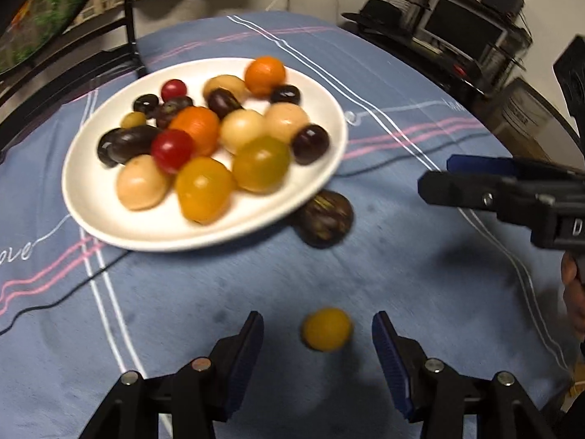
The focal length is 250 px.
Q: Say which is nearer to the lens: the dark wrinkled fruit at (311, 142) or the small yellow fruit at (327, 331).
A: the small yellow fruit
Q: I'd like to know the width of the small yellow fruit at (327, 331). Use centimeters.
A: 2.9 centimeters
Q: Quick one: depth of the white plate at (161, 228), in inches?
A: 5.7 inches
